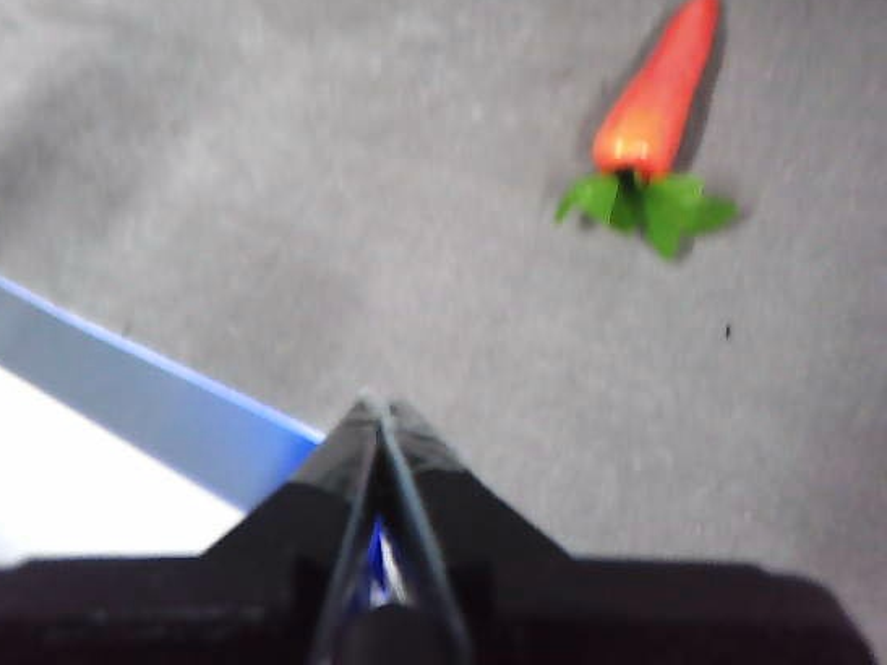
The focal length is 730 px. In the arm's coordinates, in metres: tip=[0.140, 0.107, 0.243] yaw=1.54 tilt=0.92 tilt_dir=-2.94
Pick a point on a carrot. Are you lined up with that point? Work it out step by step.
Carrot: at (639, 133)
Spot straight below the gripper: (527, 579)
Offset right in the image ≈ 0.080 m
Offset up in the image ≈ 0.203 m
Image right, in the arm's axes = (cos(yaw), sin(yaw)) = (cos(1.54), sin(1.54)) = (0.031, 1.000)
Image up, in the arm's axes = (-sin(yaw), cos(yaw)) = (-1.000, 0.031)
Move = offset right · image right + offset up · image up = 0.080 · (0.031, 1.000) + 0.203 · (-1.000, 0.031) = (-0.201, 0.086) m
Target = tip + move = (0.140, 0.107) + (-0.201, 0.086) = (-0.061, 0.193) m
Distance to move = √((-0.201)² + 0.086²) = 0.219 m
Lined up (within 0.02 m)? 0.219 ≥ 0.02, so no
